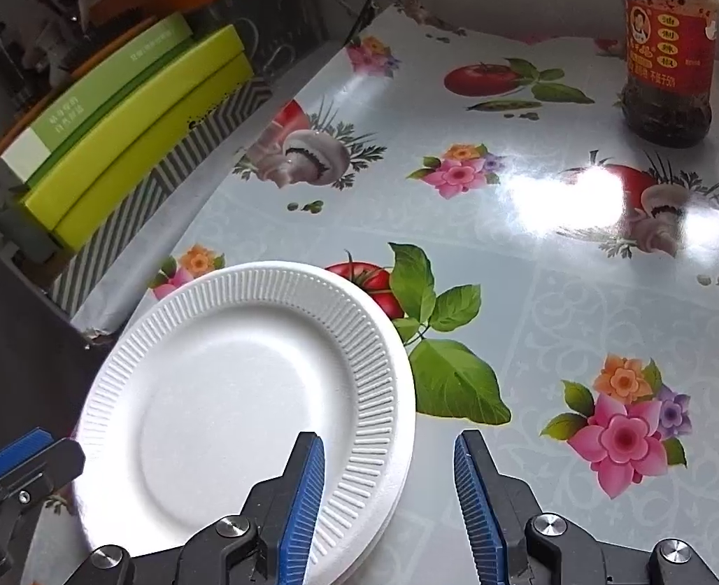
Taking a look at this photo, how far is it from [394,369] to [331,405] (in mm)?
33

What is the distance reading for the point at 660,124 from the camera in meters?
0.208

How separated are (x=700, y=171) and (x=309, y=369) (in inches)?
10.07

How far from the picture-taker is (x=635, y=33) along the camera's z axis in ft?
0.597

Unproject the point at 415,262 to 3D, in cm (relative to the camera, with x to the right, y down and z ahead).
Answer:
(2.9, -1.6, 22.1)

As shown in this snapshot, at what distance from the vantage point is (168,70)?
348mm

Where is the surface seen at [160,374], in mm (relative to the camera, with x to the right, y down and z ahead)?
(-107, 41, 209)

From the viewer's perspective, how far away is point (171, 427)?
0.622 feet

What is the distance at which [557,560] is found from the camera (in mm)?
61

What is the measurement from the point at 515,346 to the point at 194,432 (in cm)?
15.1

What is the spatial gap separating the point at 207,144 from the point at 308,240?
23.1cm

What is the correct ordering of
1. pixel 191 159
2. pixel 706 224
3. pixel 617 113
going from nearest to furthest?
pixel 706 224
pixel 617 113
pixel 191 159

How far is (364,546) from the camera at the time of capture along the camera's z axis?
0.422 ft

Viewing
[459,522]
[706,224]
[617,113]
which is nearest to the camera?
[459,522]

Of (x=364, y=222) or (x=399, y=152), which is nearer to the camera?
(x=364, y=222)

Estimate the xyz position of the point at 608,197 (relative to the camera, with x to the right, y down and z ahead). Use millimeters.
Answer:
(136, -55, 206)

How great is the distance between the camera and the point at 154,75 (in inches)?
13.86

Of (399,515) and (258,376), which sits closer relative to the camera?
(399,515)

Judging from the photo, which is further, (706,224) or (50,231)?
(50,231)

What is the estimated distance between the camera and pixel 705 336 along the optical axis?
0.141 m

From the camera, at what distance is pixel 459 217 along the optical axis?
230 millimetres

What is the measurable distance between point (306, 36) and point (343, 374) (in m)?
0.515

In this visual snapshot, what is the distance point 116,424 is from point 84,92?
0.318 meters
